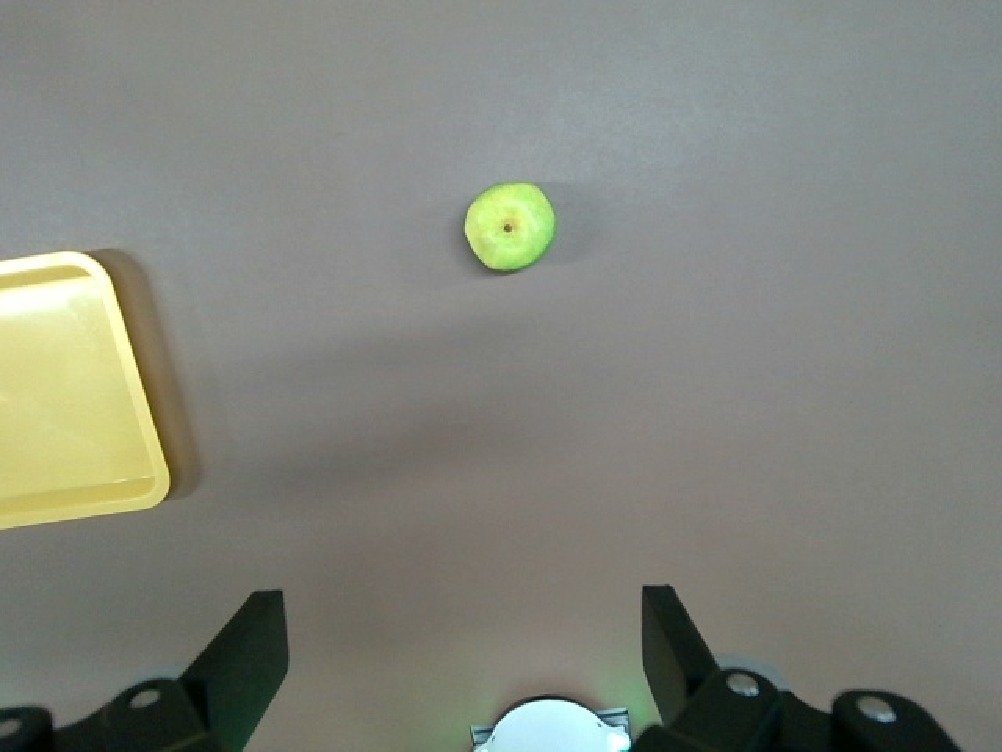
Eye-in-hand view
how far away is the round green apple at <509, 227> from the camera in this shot 513 mm.
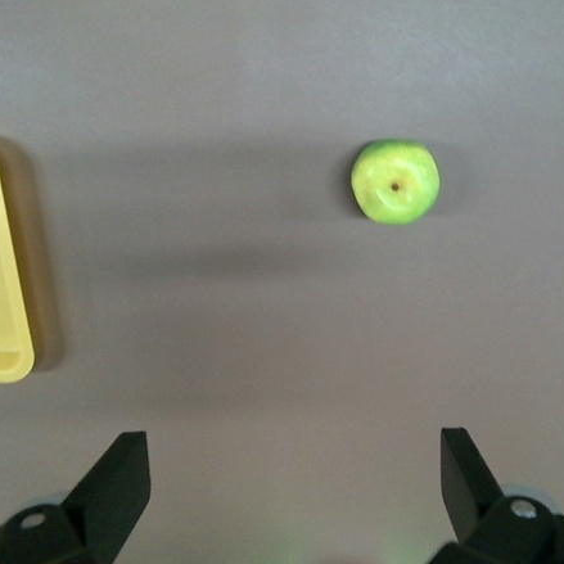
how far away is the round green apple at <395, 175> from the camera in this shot 433 mm.
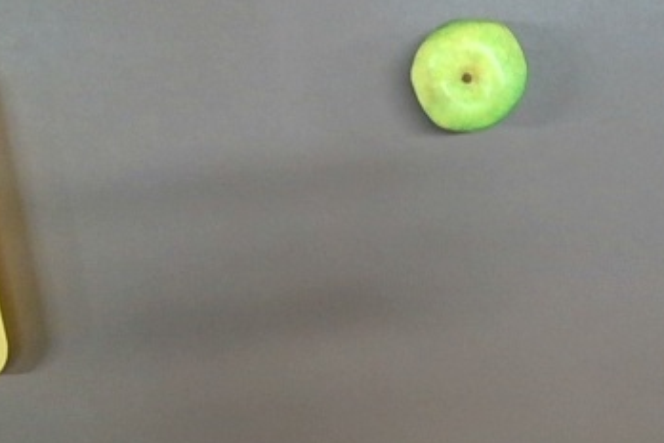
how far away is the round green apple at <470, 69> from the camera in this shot 487 mm.
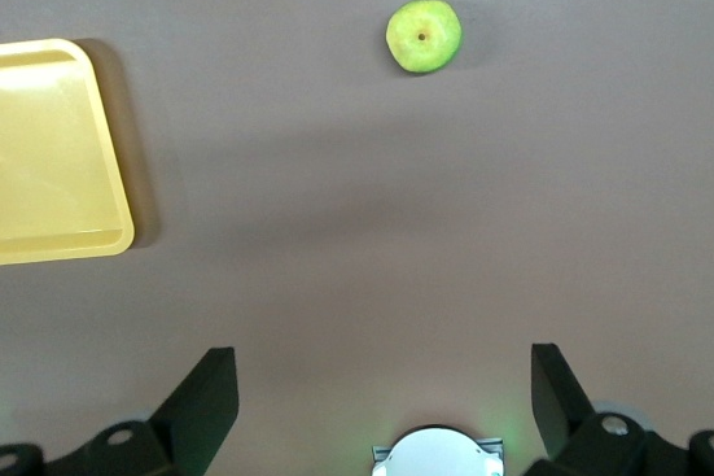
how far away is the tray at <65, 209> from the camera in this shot 638 mm.
